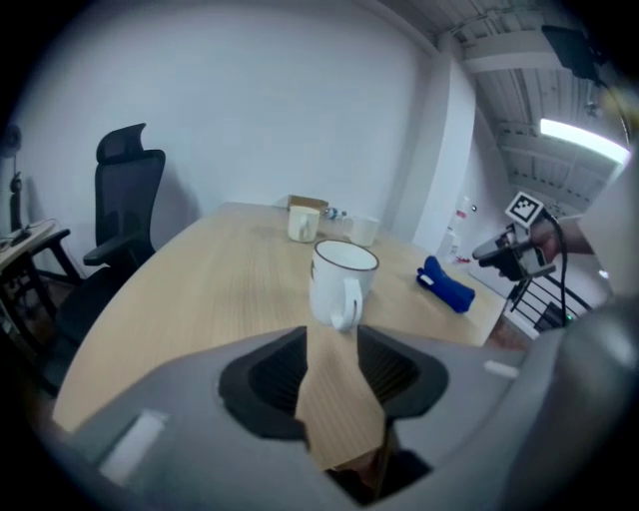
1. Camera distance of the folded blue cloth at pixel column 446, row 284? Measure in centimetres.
27.2
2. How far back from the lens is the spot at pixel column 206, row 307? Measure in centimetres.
15.9
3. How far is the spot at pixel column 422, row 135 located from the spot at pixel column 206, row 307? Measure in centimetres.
153.4
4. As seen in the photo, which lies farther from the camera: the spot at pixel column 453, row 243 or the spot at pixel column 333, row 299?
spot at pixel column 453, row 243
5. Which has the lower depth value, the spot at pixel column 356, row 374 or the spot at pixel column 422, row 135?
spot at pixel column 356, row 374
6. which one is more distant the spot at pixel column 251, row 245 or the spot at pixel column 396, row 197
spot at pixel column 396, row 197
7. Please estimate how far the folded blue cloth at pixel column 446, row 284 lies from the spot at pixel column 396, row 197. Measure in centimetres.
103.6
